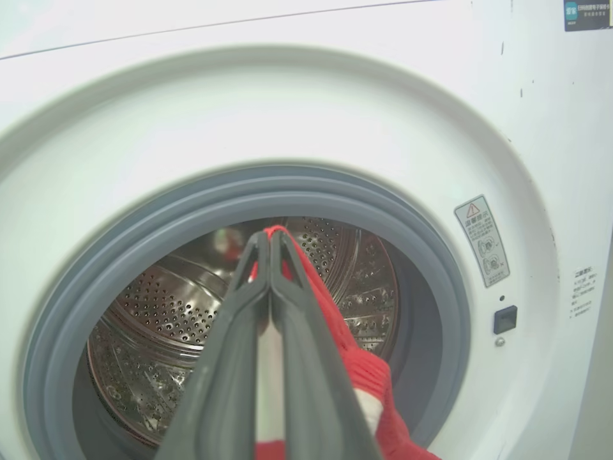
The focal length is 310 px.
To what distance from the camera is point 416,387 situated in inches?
12.98

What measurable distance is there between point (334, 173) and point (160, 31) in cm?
12.1

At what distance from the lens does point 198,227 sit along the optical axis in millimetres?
185

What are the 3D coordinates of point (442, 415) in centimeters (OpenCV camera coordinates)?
(12.0, 16.5, 29.4)

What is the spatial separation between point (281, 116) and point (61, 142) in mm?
117

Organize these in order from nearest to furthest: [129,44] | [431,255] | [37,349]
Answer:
[129,44]
[37,349]
[431,255]

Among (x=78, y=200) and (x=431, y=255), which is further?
(x=431, y=255)

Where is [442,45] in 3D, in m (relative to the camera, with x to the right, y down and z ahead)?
(0.075, -0.103, 0.179)

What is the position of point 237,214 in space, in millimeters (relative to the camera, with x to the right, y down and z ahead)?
(-42, -9, 190)

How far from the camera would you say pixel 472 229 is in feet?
0.813

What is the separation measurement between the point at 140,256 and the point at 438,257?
205 millimetres

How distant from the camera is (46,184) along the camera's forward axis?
0.154m

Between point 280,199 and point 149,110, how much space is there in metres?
0.088

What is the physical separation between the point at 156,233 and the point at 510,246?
0.862 feet

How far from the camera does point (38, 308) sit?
173 mm

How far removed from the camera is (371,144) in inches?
7.96

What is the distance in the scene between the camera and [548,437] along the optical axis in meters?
0.329

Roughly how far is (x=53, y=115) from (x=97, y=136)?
0.070ft

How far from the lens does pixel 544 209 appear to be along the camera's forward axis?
244 mm

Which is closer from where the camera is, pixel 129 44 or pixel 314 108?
pixel 129 44

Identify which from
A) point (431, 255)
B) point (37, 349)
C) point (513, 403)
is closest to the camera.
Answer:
point (37, 349)

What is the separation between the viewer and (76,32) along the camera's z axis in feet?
0.420
